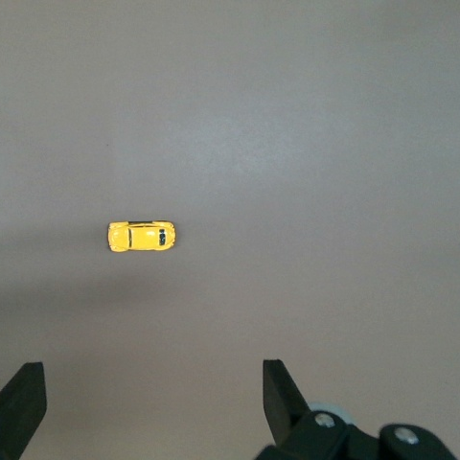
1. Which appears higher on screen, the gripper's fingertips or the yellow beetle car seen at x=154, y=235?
The yellow beetle car seen at x=154, y=235.
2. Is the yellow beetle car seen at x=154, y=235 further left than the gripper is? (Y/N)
Y.
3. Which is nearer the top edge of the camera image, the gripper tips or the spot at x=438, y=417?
The gripper tips.
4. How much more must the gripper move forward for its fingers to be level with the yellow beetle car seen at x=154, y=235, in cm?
40.1 cm.
